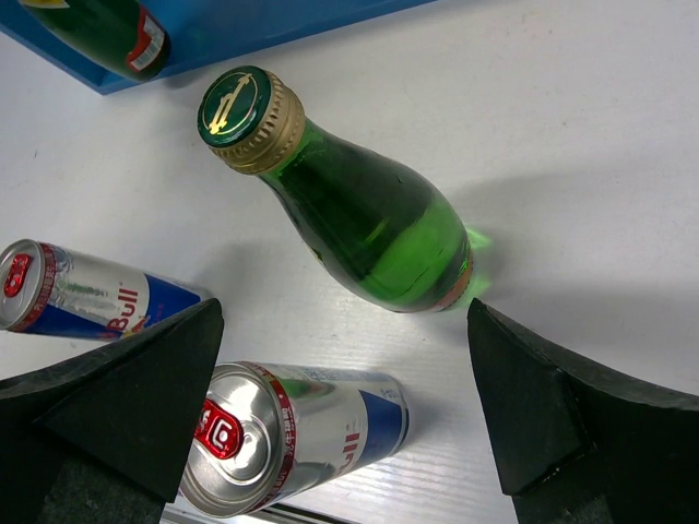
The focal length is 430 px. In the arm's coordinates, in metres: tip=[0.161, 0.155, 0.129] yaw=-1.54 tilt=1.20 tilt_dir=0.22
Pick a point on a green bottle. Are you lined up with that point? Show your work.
Green bottle: pixel (377, 224)
Going straight down, the gripper lands at: (441, 343)
Offset right in the picture ≈ 0.010 m (measured parallel to the ground, though from here the point appears left of the landing spot)
Offset up in the picture ≈ 0.033 m
Picture right, in the arm's axes = (cos(yaw), sin(yaw)) = (cos(-1.54), sin(-1.54)) = (0.031, -1.000)
Picture up, in the arm's axes = (-sin(yaw), cos(yaw)) = (1.000, 0.031)
Move = offset right * picture right + offset up * picture up = 0.010 * (0.031, -1.000) + 0.033 * (1.000, 0.031) = (0.033, -0.009) m
New position = tip + move = (0.161, 0.155) + (0.033, -0.009) = (0.194, 0.146) m
Distance to move = sqrt(0.033^2 + (-0.009)^2) = 0.034 m
Lined up (within 0.02 m)? 0.034 >= 0.02, so no
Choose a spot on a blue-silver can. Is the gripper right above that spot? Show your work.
Blue-silver can: pixel (61, 292)
Going straight down, the gripper lands at: (441, 343)
Offset right in the picture ≈ -0.180 m
Offset up in the picture ≈ 0.024 m
Picture right, in the arm's axes = (cos(yaw), sin(yaw)) = (cos(-1.54), sin(-1.54)) = (0.031, -1.000)
Picture up, in the arm's axes = (-sin(yaw), cos(yaw)) = (1.000, 0.031)
Move = offset right * picture right + offset up * picture up = -0.180 * (0.031, -1.000) + 0.024 * (1.000, 0.031) = (0.018, 0.181) m
New position = tip + move = (0.161, 0.155) + (0.018, 0.181) = (0.179, 0.336) m
Distance to move = sqrt(0.018^2 + 0.181^2) = 0.182 m
Lined up (within 0.02 m)? 0.182 >= 0.02, so no
